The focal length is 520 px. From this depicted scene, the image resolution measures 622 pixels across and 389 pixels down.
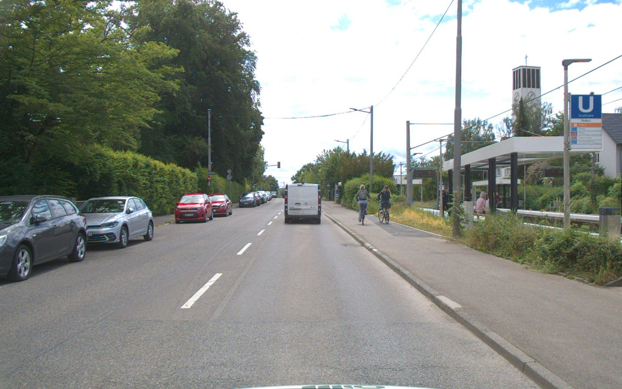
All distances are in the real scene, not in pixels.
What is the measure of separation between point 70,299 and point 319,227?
17171mm

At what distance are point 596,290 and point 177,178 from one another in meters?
32.2

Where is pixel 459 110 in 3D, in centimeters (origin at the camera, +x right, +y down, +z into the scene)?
(475, -255, 1735)

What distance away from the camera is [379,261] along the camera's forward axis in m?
12.4

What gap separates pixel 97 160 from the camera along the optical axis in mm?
21012

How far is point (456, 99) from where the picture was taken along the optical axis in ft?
57.3

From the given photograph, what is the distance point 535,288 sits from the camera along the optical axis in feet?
27.8

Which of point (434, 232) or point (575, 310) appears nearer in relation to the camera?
point (575, 310)

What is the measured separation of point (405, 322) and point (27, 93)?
50.8 ft

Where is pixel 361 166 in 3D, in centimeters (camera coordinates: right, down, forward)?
(503, -265, 5751)

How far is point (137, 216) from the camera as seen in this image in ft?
52.5

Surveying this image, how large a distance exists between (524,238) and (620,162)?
60.4 metres

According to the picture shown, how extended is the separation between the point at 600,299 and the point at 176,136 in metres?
60.2

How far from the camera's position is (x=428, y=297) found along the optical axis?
808 cm

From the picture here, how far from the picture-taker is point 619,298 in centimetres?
787

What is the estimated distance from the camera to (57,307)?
7.25 m

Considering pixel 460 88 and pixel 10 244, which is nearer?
pixel 10 244

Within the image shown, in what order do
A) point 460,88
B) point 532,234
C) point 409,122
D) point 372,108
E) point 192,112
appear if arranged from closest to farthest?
1. point 532,234
2. point 460,88
3. point 409,122
4. point 372,108
5. point 192,112

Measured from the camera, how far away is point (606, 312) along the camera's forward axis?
6754mm

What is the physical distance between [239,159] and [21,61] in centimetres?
5968

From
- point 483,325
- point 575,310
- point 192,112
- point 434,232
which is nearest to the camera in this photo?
point 483,325

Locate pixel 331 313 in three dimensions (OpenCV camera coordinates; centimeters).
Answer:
(20, 153, 684)

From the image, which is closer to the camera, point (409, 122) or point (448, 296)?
point (448, 296)
